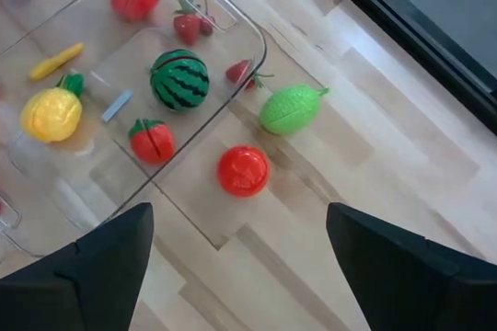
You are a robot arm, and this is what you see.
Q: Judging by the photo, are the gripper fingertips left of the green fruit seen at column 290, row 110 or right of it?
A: left
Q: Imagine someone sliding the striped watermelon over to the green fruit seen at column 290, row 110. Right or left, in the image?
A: right
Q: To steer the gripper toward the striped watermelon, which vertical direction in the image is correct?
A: up
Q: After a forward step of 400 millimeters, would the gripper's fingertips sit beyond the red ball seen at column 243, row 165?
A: yes
